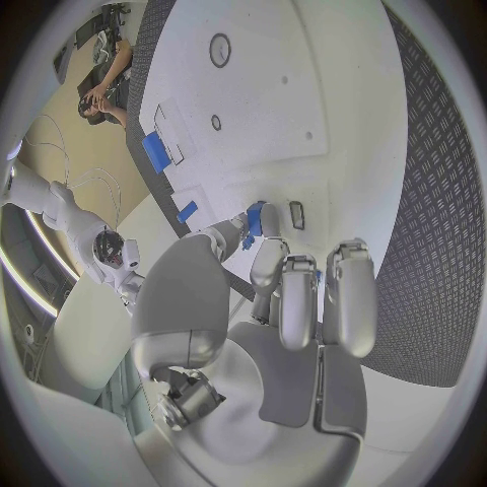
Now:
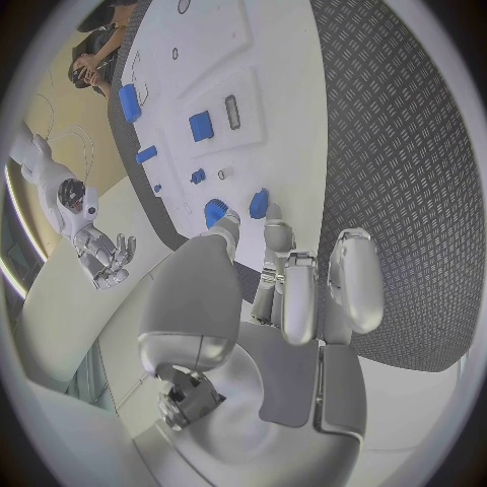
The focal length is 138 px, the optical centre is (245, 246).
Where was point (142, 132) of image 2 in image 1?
[174, 178]
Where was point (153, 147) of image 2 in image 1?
[193, 203]
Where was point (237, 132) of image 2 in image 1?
[301, 232]
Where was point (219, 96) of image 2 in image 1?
[282, 194]
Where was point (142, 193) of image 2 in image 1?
[175, 222]
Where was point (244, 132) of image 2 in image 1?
[307, 234]
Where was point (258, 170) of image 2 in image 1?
[315, 257]
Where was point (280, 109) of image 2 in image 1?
[347, 225]
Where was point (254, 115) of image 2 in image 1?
[321, 225]
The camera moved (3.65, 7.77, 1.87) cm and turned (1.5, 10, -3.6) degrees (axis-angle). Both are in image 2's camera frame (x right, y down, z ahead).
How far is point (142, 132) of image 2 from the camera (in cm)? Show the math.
Same point in image 1: (174, 178)
Lens distortion: too large to triangulate
Depth by eye ≈ 20.5 cm
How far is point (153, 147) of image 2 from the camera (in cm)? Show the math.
Same point in image 1: (193, 203)
Lens distortion: too large to triangulate
Depth by eye ≈ 18.4 cm
